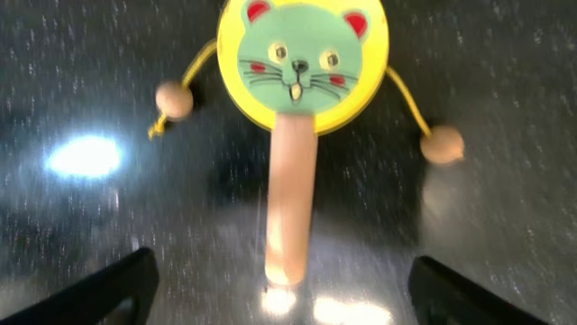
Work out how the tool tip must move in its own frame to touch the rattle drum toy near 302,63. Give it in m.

0.004m to the right / 0.060m up / 0.015m forward

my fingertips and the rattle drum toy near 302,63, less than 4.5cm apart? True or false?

false

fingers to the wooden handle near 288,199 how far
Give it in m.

0.021m

